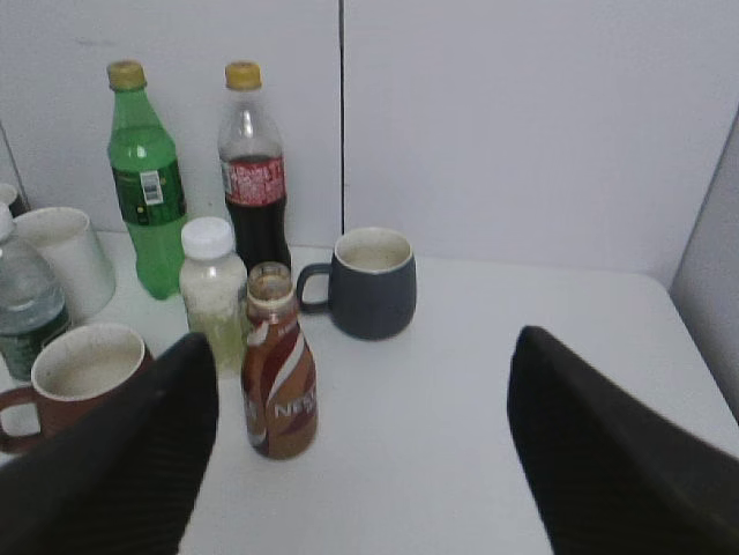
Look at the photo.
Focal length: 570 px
Query: How long is the bottle at pixel (142,155) in actual size? Give it in mm.
Result: 232 mm
Query: i need the depth for the bottle at pixel (142,155)
Give it in mm.
Result: 519 mm
